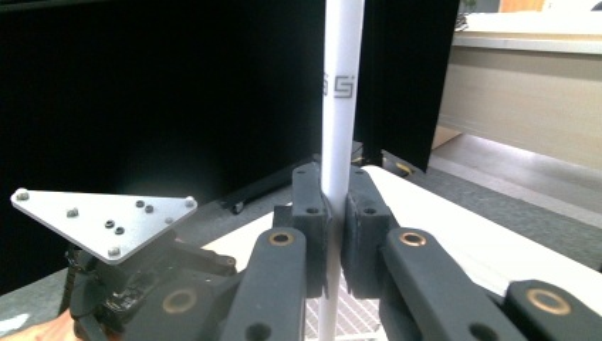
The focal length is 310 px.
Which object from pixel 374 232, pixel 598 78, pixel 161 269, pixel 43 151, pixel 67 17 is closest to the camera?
pixel 374 232

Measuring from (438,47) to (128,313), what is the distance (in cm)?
132.2

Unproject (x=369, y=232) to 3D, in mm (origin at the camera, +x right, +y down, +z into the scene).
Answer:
(17, 15, 75)

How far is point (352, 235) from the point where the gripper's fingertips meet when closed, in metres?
0.035

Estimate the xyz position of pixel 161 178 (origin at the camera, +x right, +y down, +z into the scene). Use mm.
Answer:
(-560, 36, 1239)

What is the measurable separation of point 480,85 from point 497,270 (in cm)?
131.5

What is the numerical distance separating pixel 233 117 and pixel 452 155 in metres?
1.354

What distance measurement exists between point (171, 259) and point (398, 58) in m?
1.381

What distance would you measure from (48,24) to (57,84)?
166 mm

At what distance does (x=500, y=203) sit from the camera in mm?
1463

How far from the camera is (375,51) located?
143.7 centimetres

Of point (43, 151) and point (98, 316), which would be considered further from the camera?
point (43, 151)

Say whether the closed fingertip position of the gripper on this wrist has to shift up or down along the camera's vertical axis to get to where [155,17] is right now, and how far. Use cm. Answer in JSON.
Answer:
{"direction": "up", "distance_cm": 50.3}

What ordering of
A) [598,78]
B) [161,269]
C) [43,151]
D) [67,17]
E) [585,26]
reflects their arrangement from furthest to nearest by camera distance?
1. [585,26]
2. [598,78]
3. [43,151]
4. [67,17]
5. [161,269]

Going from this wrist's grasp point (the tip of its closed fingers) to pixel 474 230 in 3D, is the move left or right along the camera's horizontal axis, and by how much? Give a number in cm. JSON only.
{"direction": "right", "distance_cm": 25.4}

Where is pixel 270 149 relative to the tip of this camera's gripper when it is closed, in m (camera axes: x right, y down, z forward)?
(-0.153, -0.101, 1.385)

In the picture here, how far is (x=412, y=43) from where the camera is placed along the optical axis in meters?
1.280

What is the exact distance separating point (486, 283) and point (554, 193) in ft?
4.887

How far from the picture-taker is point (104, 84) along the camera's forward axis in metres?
0.998

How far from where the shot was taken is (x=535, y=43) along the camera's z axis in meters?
1.193

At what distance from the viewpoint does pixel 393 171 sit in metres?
1.797

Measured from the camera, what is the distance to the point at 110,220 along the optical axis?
177mm

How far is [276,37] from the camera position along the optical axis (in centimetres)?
128.6

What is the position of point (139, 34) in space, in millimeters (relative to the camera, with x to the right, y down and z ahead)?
(-523, -439, 998)

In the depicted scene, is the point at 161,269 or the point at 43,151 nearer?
the point at 161,269

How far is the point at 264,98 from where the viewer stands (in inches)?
53.91

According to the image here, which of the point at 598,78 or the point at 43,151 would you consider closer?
the point at 43,151
